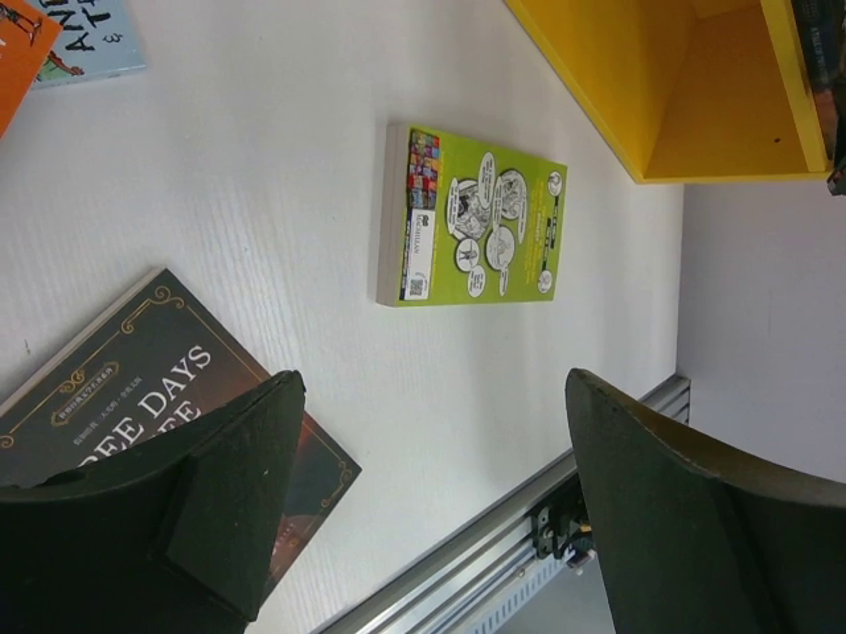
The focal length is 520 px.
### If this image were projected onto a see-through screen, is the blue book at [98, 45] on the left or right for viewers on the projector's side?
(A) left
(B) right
A

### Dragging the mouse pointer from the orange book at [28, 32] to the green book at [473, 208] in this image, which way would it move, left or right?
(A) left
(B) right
B

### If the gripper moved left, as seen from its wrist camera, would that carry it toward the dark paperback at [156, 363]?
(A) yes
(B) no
A

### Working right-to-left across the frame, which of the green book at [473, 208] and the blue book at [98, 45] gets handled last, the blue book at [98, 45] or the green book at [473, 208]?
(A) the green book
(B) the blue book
B

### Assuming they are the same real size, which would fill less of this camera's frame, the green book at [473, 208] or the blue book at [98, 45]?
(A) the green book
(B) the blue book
A

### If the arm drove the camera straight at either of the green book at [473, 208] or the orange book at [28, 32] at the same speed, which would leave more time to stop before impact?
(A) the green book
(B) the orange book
A

